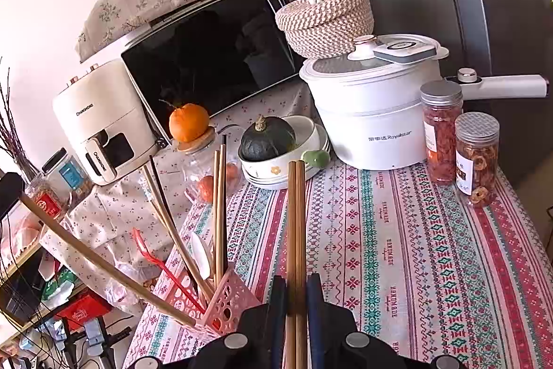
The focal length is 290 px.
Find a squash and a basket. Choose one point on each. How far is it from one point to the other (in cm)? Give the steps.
Squash: pixel (271, 137), depth ≈ 48.3 cm
Basket: pixel (321, 24), depth ≈ 38.3 cm
Gap across the image ≈ 18.4 cm
Depth gap = 48.3 − 38.3 = 10.0 cm
Straight-line distance = √(gap across the image² + depth gap²) = √(18.4² + 10.0²) = 20.9 cm
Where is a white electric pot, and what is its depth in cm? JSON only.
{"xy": [368, 105], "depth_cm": 37.2}
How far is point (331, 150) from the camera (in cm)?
56.3
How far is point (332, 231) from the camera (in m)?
0.42
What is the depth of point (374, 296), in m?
0.32
